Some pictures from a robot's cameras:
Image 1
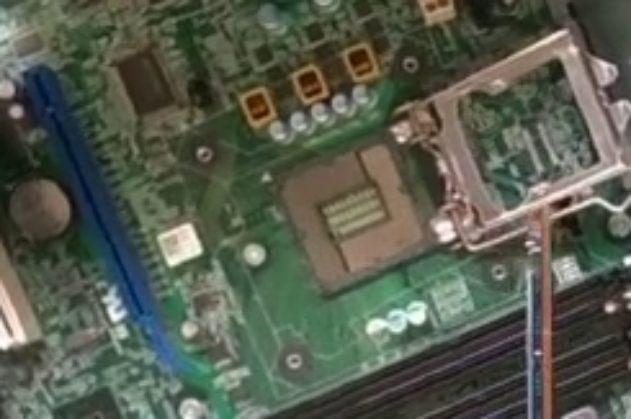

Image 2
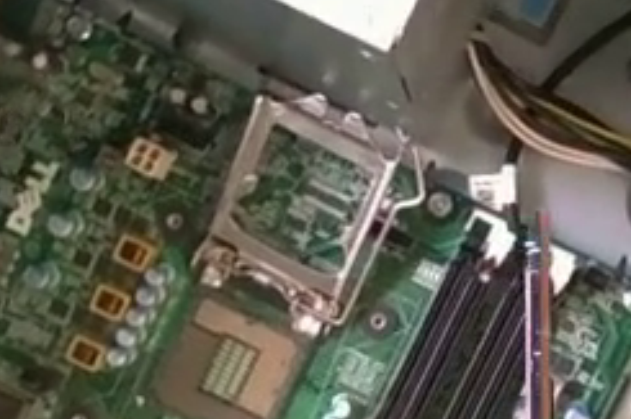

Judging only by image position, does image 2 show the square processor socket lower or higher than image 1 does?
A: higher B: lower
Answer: B
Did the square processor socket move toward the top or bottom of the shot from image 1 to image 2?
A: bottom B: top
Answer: A
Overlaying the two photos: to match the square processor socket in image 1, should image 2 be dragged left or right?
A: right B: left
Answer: A
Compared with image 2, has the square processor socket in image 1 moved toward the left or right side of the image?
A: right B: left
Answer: A
